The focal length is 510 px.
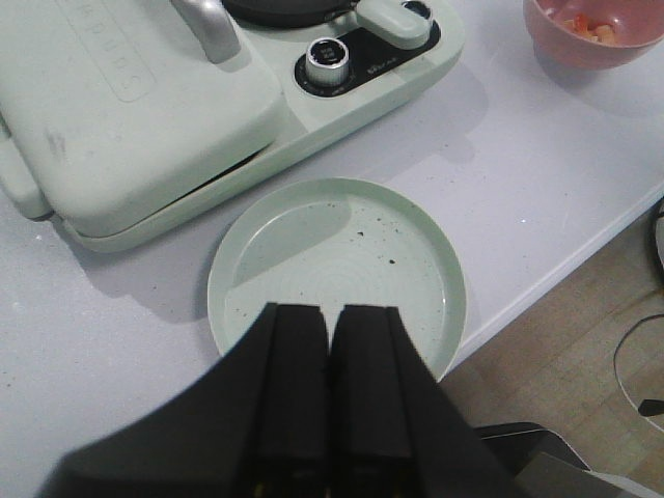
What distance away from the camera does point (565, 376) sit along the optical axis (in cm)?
114.7

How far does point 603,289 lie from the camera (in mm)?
1242

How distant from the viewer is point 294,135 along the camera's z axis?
37.3 centimetres

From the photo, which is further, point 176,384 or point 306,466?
point 176,384

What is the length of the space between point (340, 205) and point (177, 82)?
15.3cm

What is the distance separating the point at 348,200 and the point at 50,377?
0.246 m

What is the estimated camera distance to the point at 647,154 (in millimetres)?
455

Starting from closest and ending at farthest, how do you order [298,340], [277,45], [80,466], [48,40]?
[80,466] → [298,340] → [48,40] → [277,45]

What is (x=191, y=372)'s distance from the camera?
1.154ft

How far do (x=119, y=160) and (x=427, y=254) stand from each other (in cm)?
22.9

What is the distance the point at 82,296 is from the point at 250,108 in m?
0.186

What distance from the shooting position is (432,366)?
1.153ft

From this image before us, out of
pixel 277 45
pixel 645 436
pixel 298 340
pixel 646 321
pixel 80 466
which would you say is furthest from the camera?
pixel 646 321

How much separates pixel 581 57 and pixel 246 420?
1.573 ft

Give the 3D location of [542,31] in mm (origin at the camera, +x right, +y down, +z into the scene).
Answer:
(186, -173, 457)

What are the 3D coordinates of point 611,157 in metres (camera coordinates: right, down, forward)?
(0.245, -0.061, 0.452)

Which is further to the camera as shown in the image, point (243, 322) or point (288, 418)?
point (243, 322)

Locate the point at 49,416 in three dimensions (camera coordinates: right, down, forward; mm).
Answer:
(-186, 125, 336)

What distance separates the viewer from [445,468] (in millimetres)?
67

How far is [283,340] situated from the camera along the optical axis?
99 millimetres

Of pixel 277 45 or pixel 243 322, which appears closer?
pixel 243 322

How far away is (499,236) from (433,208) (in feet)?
0.187

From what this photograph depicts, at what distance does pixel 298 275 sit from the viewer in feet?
1.256
